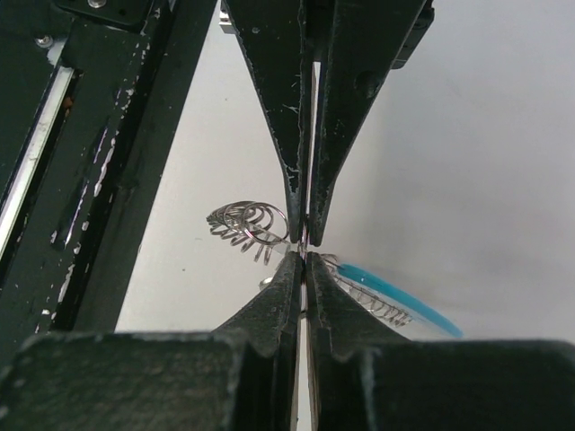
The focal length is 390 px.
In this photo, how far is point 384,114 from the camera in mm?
339

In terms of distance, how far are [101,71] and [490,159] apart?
0.343 meters

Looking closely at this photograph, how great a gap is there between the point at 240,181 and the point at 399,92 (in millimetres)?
166

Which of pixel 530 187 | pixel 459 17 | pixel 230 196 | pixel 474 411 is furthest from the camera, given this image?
pixel 459 17

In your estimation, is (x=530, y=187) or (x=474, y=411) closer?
(x=474, y=411)

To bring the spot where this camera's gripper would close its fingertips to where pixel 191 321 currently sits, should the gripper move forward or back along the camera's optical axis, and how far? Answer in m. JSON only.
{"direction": "forward", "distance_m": 0.142}

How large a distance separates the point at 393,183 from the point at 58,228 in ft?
0.867

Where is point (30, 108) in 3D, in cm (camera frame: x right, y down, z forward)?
(-19.7, -8.2, 30.5)

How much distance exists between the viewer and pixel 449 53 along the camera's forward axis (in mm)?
359

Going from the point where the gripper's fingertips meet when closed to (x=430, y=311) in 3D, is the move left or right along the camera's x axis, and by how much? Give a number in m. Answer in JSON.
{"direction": "right", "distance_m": 0.110}

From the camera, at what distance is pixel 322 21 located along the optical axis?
101 mm

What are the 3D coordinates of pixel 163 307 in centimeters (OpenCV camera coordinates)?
(-9.2, 6.8, 29.1)

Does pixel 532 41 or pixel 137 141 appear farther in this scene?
pixel 532 41

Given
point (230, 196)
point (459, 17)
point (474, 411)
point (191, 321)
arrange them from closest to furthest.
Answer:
point (474, 411) → point (191, 321) → point (230, 196) → point (459, 17)

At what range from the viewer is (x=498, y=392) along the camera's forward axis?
3.0 cm

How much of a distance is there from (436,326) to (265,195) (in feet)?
0.574

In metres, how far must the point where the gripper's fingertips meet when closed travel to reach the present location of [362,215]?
0.181

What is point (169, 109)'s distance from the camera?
12.85 inches

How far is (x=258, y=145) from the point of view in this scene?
1.056 feet

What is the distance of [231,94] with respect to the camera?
12.91 inches

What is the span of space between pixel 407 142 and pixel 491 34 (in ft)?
0.499

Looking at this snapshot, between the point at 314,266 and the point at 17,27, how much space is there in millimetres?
337

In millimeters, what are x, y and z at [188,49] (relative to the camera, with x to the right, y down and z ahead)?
(-86, -144, 339)

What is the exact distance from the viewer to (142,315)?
28.9 centimetres

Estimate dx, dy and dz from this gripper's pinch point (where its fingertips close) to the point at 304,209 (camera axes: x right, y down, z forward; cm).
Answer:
(0.0, -2.0, 0.2)

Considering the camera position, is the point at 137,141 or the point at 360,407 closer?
the point at 360,407

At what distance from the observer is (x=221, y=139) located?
1.049 ft
